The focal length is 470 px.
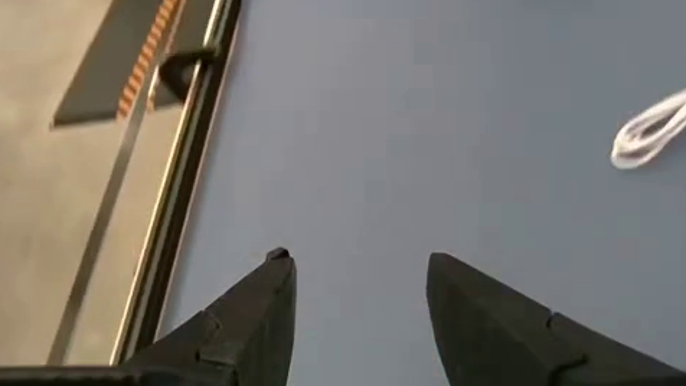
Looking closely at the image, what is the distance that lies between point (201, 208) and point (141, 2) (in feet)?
7.811

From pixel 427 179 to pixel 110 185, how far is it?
5.736 feet

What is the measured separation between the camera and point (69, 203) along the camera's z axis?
1.838 metres

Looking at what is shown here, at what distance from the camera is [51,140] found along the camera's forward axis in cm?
209.6

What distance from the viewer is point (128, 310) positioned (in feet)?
1.270

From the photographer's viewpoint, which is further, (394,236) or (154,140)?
(154,140)

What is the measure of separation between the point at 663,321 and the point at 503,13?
0.279 m

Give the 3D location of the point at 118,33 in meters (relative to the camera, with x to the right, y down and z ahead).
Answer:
(-1.147, -0.813, 2.312)

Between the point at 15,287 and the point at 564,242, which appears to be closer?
the point at 564,242

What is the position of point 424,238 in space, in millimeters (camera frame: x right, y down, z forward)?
(59, 33, 345)

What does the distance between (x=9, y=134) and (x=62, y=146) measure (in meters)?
0.468

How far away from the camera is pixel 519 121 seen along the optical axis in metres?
0.364

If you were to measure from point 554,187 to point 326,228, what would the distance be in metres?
0.170

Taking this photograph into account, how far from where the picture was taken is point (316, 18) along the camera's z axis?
1.661 feet

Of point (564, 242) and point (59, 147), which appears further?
point (59, 147)

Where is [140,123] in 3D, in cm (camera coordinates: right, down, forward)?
(-85.4, -29.4, 191.8)

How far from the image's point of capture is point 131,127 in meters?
1.923

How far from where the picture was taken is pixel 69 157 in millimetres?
1982

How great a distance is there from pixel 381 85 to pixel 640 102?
201mm

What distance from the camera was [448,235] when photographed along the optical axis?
0.339 metres

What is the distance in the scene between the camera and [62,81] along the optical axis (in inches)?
90.73

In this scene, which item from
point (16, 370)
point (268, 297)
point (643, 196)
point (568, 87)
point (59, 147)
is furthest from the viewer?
point (59, 147)

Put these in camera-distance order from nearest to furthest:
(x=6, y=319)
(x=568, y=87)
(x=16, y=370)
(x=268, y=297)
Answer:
(x=16, y=370) → (x=268, y=297) → (x=568, y=87) → (x=6, y=319)
